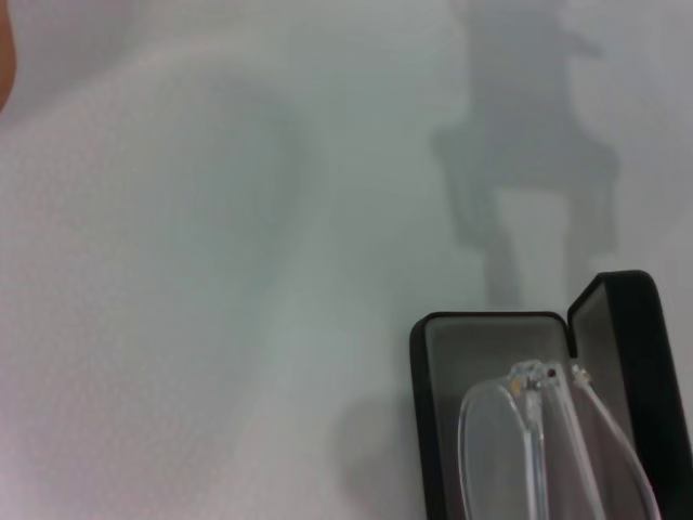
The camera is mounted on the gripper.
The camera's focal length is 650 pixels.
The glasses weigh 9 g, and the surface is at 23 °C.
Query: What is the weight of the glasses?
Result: 9 g
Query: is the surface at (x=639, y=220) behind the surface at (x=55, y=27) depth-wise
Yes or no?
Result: Yes.
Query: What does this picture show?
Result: An open black case with a grey lining holds a pair of clear glasses on a pale surface.
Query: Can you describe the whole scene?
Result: A pale, mostly bare surface fills most of the view, with soft grey shadows falling across it. At the lower right, an open black case with a grey interior holds clear-framed glasses, partly cut off by the bottom edge. A small bit of something orange-brown shows at the upper left edge.
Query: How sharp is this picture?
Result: Somewhat soft and grainy
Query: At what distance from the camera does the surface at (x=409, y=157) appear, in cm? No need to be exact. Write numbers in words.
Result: Thirty centimetres.
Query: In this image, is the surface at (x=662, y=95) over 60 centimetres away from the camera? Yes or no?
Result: No.
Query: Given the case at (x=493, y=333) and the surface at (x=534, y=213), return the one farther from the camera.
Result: The surface at (x=534, y=213).
